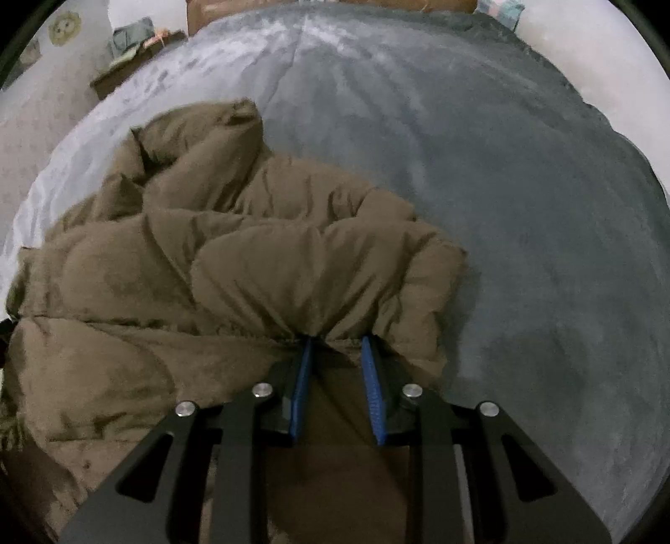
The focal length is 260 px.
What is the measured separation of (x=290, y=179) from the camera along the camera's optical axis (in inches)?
6.93

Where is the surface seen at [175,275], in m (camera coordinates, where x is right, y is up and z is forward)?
(-0.085, -0.001, 0.118)

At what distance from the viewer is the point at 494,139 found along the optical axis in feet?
0.772

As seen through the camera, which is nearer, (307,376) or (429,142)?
(307,376)

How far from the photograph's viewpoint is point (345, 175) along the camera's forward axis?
177 mm

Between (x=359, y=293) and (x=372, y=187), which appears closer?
(x=359, y=293)

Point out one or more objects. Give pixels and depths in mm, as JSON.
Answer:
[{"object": "jacket", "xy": [251, 268], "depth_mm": 113}, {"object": "bed", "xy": [524, 209], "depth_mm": 188}]

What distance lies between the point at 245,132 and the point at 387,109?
17.9 cm

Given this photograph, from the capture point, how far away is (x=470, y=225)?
7.13 inches

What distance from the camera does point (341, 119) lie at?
0.252 m

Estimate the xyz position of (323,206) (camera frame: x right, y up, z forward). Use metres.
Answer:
(-0.008, 0.044, 0.163)

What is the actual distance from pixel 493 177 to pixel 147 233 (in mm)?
285

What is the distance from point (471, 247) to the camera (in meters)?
0.172

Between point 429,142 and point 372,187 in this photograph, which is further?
point 429,142

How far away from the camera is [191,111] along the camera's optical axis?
0.204 metres

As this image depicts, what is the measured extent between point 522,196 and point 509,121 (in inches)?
6.72

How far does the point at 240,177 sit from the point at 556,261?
269 mm

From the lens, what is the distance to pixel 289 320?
114 millimetres
